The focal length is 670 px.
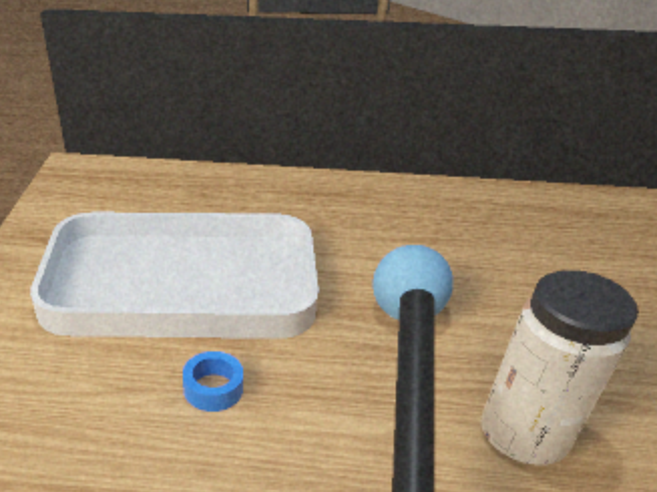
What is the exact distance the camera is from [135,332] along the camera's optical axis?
21.63 inches

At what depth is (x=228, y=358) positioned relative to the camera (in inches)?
20.30

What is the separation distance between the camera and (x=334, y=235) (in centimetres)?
70.4

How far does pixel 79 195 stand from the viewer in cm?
72.9

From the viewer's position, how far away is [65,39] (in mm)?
802

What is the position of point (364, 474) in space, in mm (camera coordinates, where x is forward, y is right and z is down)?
(461, 26, 160)

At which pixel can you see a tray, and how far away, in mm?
[177, 276], 621 mm

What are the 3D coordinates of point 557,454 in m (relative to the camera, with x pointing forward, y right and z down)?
(0.476, 0.157, 0.145)

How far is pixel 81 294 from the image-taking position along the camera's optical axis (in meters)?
0.587

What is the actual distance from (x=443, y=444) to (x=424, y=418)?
0.135 metres

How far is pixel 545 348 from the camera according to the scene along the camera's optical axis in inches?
16.83

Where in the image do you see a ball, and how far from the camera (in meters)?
[412, 274], 0.561 meters

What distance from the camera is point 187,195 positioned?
2.449 ft
